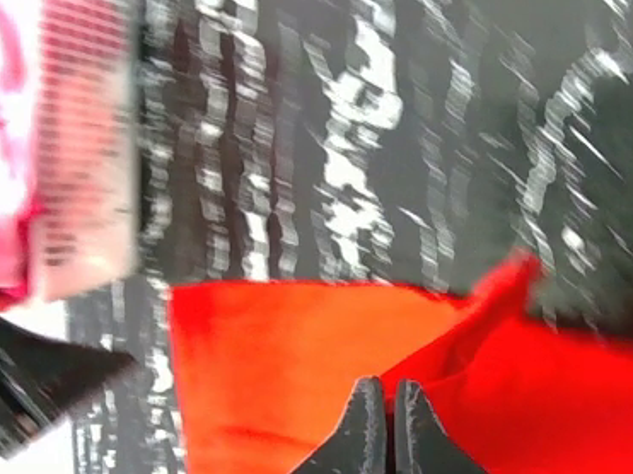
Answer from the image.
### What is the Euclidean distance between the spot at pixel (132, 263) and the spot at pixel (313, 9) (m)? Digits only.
0.325

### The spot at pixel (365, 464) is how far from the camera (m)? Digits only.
0.092

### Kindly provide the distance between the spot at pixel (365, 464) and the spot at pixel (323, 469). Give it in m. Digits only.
0.006

